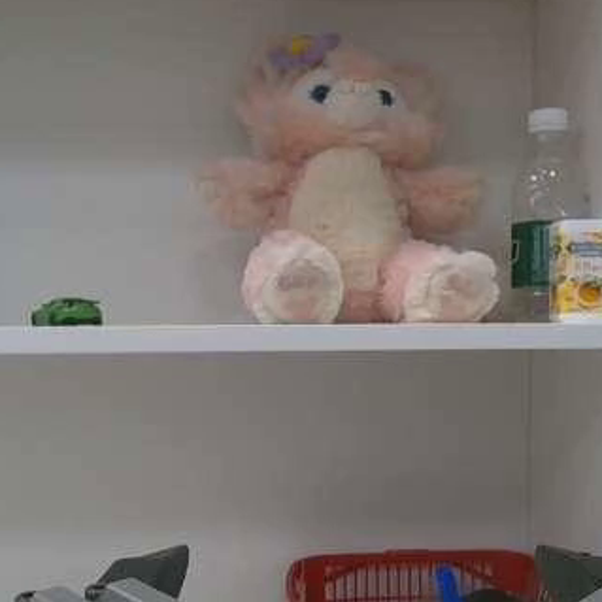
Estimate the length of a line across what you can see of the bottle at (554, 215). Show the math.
True span ≈ 6.0 cm
Edges: (512, 214), (585, 216)
Span in pixels = sqrt((585 - 512)^2 + (216 - 214)^2) = 73 px
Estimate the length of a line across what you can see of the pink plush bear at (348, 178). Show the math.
True span ≈ 23.8 cm
Edges: (202, 178), (478, 178)
Span in pixels = 478 - 202 = 276 px
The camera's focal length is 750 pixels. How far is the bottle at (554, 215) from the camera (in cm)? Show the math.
Distance from the camera = focal length * true span / span in pixels = 750 * 6.0 / 73 = 61.6 cm
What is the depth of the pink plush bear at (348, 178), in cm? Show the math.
Distance from the camera = focal length * true span / span in pixels = 750 * 23.8 / 276 = 64.7 cm
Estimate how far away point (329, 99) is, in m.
0.63
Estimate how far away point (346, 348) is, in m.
0.51
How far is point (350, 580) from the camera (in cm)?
76.1
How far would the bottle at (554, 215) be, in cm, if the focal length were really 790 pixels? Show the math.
Distance from the camera = focal length * true span / span in pixels = 790 * 6.0 / 73 = 64.9 cm
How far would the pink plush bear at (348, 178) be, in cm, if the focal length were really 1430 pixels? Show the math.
Distance from the camera = focal length * true span / span in pixels = 1430 * 23.8 / 276 = 123.3 cm
